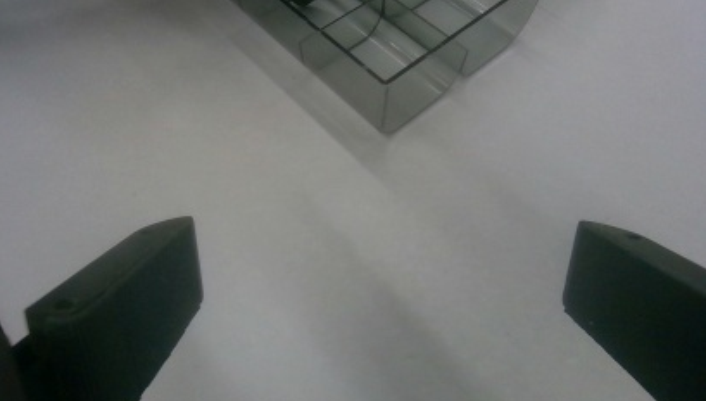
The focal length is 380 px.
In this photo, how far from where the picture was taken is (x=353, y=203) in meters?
0.181

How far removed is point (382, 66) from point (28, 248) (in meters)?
0.197

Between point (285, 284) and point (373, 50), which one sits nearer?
point (285, 284)

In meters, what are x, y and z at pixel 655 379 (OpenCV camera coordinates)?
(0.055, 0.033, 0.069)

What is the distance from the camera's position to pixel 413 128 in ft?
0.658

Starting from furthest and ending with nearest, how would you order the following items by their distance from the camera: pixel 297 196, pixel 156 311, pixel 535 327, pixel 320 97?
pixel 320 97 → pixel 297 196 → pixel 535 327 → pixel 156 311

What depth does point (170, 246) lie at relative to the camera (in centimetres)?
7.6

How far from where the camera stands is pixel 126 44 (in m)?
0.224

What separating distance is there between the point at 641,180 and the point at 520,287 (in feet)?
0.296

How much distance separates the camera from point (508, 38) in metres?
0.220

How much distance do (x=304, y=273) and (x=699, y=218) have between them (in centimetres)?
19.0

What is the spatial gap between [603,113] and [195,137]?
8.71 inches

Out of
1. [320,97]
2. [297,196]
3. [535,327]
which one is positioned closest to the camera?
[535,327]

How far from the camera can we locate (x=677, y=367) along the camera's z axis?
0.212ft

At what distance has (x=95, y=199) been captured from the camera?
0.178 m

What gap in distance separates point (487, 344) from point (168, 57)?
0.228m

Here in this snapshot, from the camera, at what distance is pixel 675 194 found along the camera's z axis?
18.7cm

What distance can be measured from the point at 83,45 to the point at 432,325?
25.2 centimetres

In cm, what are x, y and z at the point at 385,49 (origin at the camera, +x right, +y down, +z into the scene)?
(1.9, -8.9, 22.2)

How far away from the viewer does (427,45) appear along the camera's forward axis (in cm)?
21.5

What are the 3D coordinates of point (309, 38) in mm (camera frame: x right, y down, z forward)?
(-21, -78, 182)

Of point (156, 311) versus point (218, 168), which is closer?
point (156, 311)
